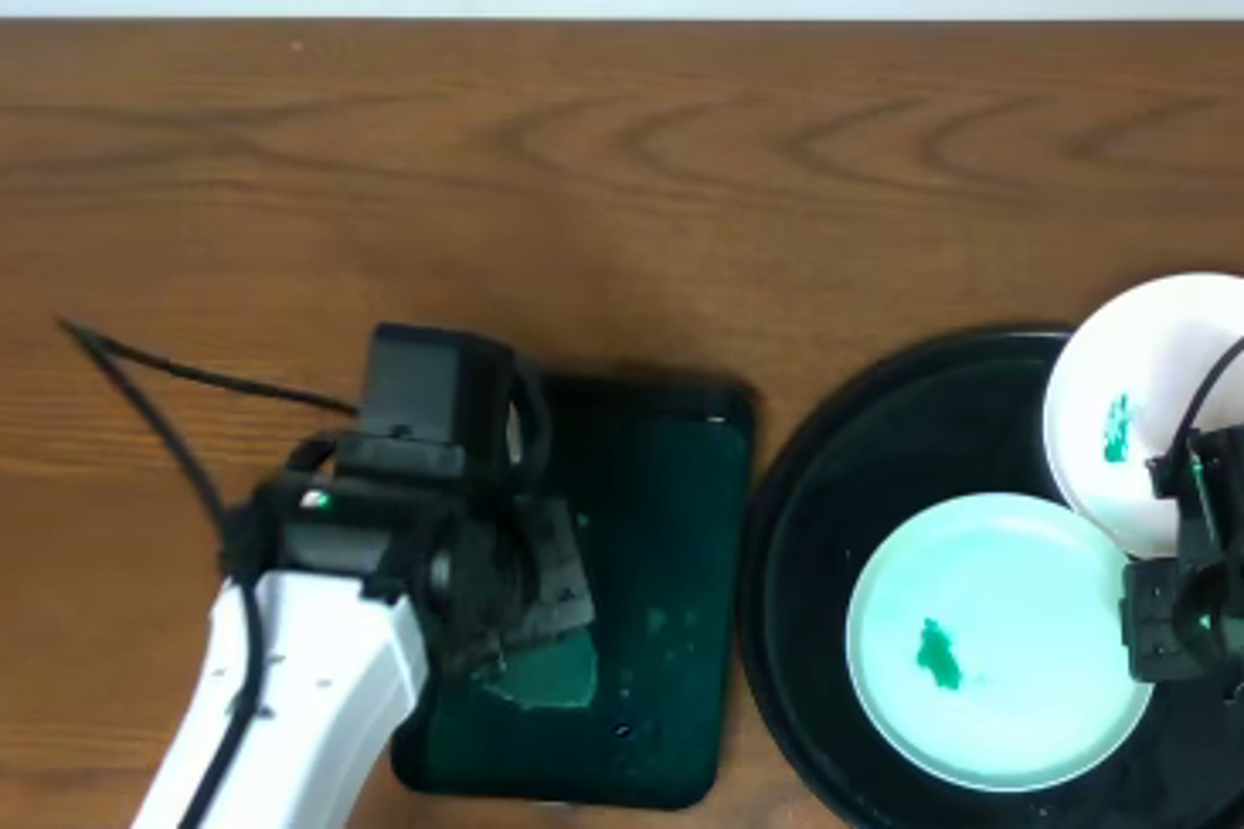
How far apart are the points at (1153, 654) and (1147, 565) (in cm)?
4.7
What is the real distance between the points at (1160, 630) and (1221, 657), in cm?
4.7
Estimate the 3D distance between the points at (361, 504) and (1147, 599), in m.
0.432
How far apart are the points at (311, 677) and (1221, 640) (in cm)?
45.1
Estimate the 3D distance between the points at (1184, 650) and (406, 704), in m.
0.438
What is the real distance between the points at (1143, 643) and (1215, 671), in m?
0.043
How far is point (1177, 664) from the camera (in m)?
0.825
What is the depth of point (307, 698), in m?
0.498
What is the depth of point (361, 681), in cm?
51.3
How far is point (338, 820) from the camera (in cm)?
51.3
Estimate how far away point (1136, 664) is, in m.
0.821
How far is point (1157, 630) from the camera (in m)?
0.824
